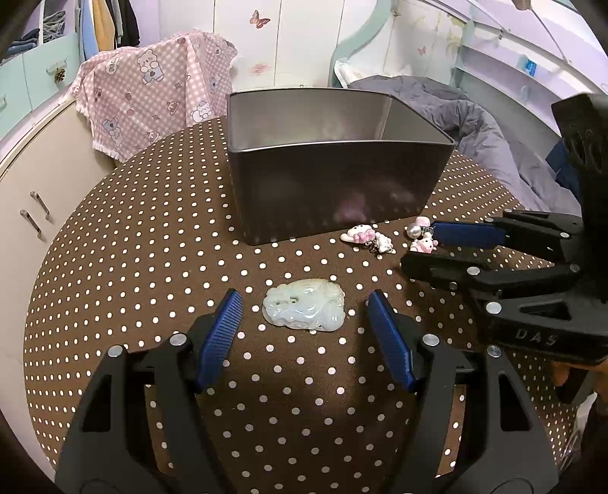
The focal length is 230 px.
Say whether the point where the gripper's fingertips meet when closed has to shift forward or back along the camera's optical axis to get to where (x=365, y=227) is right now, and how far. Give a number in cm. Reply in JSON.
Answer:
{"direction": "forward", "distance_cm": 2.1}

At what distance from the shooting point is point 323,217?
0.143 metres

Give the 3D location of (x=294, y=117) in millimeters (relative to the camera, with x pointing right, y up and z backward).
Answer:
(-9, 97, -177)

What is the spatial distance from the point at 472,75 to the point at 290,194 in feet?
7.083

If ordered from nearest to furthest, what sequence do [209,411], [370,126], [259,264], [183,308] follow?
[209,411] → [183,308] → [259,264] → [370,126]

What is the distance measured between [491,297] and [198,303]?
0.147 meters

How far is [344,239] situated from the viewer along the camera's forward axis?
0.491ft

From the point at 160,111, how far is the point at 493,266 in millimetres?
953

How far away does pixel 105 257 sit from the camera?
0.126 m

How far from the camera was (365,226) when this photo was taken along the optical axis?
0.153 meters

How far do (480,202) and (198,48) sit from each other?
969mm

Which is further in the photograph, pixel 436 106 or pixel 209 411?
pixel 436 106

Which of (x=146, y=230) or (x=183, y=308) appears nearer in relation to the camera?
(x=183, y=308)

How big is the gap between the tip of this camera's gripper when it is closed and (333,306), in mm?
20

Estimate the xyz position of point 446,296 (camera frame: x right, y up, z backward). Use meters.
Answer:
(0.093, -0.040, -0.131)

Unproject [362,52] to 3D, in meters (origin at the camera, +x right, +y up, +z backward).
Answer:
(0.390, 1.253, -1.213)

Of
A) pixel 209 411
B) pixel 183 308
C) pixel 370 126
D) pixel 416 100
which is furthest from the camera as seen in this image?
pixel 416 100

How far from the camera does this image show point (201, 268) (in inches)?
5.21

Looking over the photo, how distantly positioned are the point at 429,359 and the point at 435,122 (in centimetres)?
118.7

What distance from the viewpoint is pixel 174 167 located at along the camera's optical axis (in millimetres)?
194

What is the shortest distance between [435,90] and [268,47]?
1.081 m

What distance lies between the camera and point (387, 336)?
0.280 ft

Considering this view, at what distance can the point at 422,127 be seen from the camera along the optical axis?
15.3cm

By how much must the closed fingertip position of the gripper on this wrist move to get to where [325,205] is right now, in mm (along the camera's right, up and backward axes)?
(12, 52, -4)

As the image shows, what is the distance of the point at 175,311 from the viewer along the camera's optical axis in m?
0.113

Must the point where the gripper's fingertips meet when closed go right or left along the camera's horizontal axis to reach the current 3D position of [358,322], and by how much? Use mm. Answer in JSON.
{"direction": "right", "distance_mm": 29}
